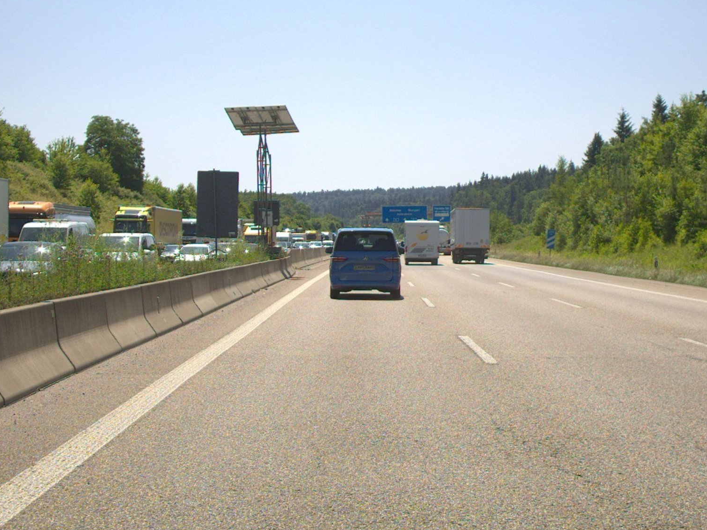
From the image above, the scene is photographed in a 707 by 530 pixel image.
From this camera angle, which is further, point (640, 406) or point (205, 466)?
point (640, 406)

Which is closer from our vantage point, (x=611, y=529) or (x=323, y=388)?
(x=611, y=529)

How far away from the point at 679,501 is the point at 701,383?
25.5 feet

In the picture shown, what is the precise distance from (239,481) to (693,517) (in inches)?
110

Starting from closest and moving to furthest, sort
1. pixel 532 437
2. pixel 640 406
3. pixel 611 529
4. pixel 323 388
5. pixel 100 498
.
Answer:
pixel 611 529 → pixel 100 498 → pixel 532 437 → pixel 640 406 → pixel 323 388

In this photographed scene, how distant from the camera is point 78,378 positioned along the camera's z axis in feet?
54.9

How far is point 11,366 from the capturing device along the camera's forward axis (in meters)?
14.8

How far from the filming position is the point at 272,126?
7197 cm

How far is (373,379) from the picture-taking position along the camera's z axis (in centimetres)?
1712

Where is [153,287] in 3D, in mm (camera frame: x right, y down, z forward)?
(-3046, 343, 24548)

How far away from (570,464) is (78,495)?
3.41 meters

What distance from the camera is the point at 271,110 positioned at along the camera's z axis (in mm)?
67738

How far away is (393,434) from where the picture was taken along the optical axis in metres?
12.4

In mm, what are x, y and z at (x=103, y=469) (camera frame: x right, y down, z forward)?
(-1613, 1313, 10421)

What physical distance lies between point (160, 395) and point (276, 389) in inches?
49.6

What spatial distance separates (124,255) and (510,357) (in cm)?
768

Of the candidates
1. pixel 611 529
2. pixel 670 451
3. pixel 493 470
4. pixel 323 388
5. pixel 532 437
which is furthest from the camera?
pixel 323 388

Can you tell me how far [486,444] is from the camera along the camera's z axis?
38.8 ft

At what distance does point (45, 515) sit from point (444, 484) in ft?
8.29

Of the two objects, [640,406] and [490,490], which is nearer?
[490,490]

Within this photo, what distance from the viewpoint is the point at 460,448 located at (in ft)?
38.1

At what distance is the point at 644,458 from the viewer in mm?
11113

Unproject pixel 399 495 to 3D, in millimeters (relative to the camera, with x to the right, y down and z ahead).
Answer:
(273, 1364, 9589)
